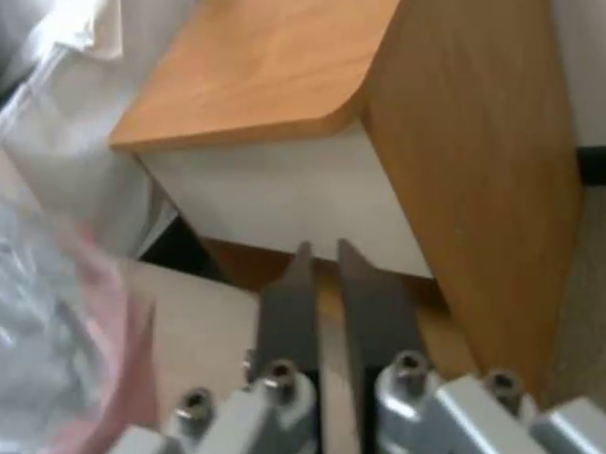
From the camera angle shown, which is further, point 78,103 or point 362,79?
point 78,103

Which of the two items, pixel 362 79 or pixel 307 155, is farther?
pixel 307 155

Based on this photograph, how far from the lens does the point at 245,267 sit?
706mm

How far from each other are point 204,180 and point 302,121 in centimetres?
22.7

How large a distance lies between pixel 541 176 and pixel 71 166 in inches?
23.43

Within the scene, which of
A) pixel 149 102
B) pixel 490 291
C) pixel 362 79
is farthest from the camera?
pixel 149 102

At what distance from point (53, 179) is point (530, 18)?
594 mm

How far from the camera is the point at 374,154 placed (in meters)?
0.320

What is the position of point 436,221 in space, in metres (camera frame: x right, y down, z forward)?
(0.108, -0.004, 0.364)

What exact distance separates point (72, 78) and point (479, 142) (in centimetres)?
51.8

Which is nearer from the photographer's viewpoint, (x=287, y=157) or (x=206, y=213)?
(x=287, y=157)

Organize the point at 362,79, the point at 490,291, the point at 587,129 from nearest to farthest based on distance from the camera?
the point at 362,79 → the point at 490,291 → the point at 587,129

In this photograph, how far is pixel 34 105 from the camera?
0.567 m

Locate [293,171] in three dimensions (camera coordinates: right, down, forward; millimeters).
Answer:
(-9, -37, 391)

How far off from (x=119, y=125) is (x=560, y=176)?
22.76 inches

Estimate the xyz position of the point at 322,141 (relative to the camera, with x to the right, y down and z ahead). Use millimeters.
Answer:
(15, -49, 340)

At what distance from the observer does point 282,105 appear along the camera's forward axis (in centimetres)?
33.1

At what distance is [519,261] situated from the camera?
49.6 cm

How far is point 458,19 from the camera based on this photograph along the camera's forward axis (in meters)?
0.373

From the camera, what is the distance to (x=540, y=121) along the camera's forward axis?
1.733 feet

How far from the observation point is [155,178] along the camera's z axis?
1.903 ft

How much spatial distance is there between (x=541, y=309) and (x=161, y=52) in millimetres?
600

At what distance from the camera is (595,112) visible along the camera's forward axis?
2.004ft
